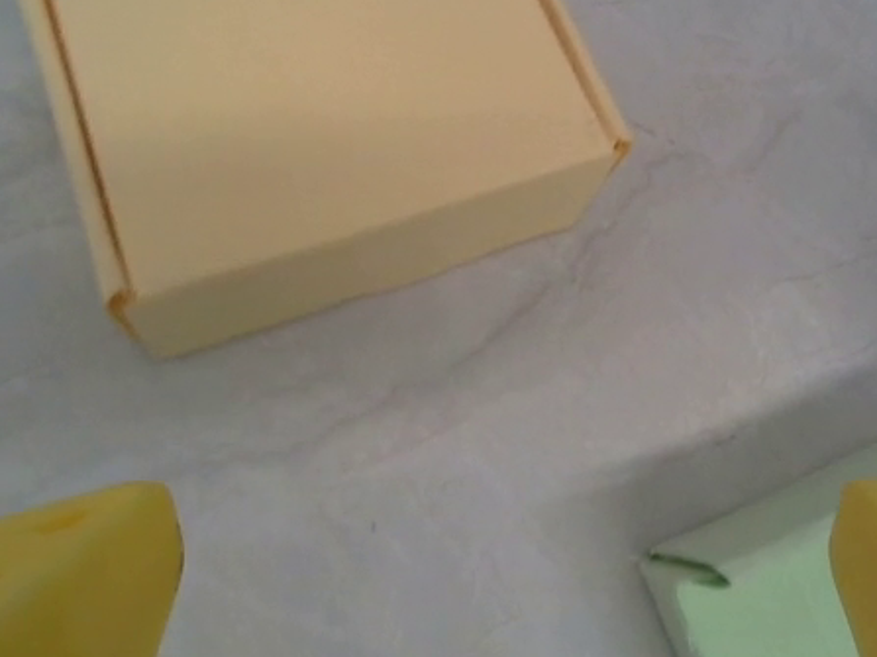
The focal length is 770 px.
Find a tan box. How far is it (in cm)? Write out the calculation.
Position in the image: (310, 120)
Opposite edges: (71, 174), (575, 33)
Apparent span = sqrt((575 - 71)^2 + (174 - 33)^2) = 523 px
Real span: about 15.0 cm
Distance = focal length * real span / apparent span = 770 * 15.0 / 523 = 22.1 cm
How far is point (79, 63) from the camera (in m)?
0.207
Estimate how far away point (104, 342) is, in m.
0.221
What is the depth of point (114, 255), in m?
0.191
